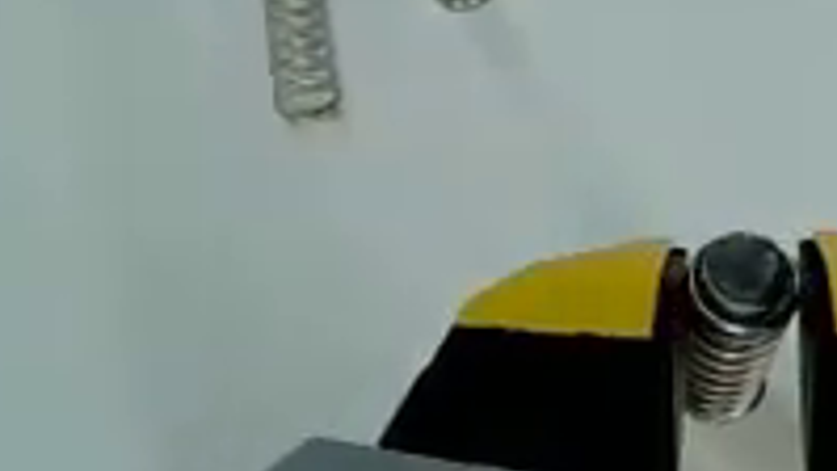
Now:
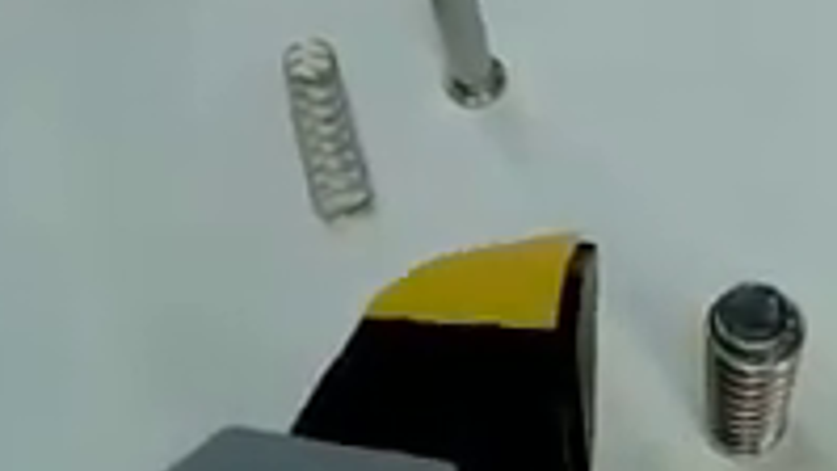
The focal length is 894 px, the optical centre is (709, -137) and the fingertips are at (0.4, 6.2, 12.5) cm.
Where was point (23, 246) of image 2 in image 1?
out of view
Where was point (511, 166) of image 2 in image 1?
[495, 75]
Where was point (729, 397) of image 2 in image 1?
[705, 357]
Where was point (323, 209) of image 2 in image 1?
[286, 107]
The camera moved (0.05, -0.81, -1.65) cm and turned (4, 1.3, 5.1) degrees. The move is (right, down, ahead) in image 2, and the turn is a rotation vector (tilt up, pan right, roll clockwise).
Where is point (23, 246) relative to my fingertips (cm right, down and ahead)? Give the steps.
Same point in image 1: out of view, so can't triangulate
Depth ≈ 17.0 cm
Right of the camera ≈ -18.5 cm
Down from the camera ≈ 10.3 cm
From the fingertips = (right, down, depth) − fingertips = (-18.5, 10.3, 17.0) − (0.4, 6.2, 12.5) = (-18.9, 4.1, 4.5) cm
Between the fingers? no
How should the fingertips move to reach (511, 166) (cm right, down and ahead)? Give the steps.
Same point in image 1: (495, 75)
Lens distortion: too large to triangulate
Depth ≈ 20.9 cm
Right of the camera ≈ -4.9 cm
Down from the camera ≈ 7.5 cm
From the fingertips = (right, down, depth) − fingertips = (-4.9, 7.5, 20.9) − (0.4, 6.2, 12.5) = (-5.3, 1.3, 8.4) cm
Between the fingers? no
